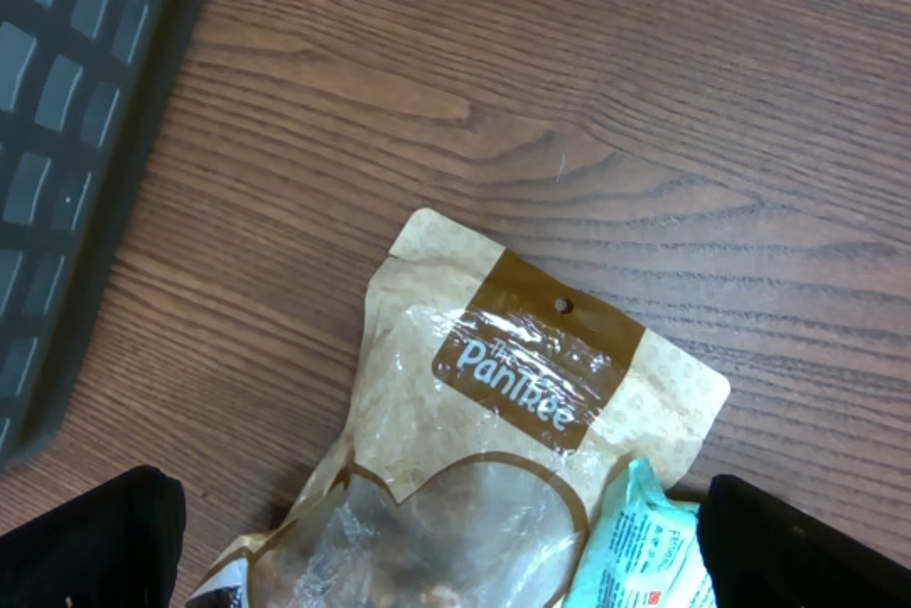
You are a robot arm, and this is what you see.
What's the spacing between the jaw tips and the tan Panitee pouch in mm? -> 133
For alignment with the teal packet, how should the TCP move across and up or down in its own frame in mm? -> right: 78, then down: 107
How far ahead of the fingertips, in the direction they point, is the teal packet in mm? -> 70
